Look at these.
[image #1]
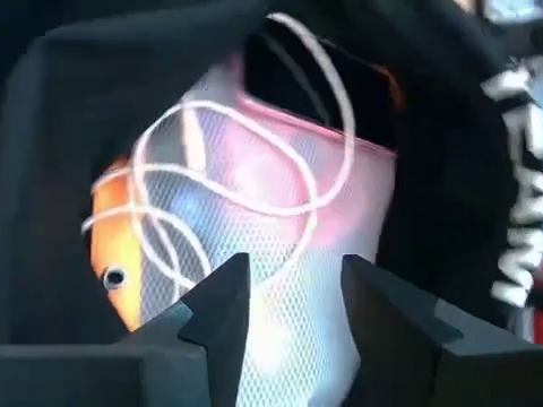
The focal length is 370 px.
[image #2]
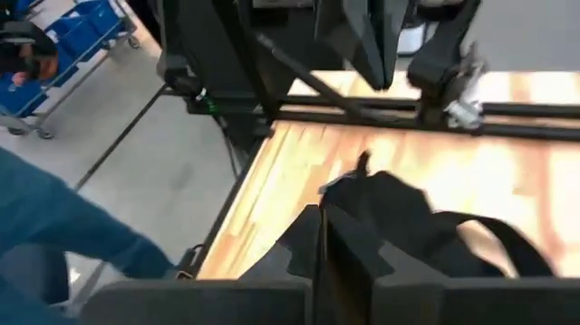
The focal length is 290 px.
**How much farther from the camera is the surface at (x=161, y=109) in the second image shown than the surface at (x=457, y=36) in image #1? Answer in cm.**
241.9

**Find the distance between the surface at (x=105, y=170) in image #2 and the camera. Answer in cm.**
229.6

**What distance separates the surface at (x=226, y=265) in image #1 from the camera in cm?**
9.6

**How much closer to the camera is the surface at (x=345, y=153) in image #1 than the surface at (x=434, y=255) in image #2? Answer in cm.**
10.5

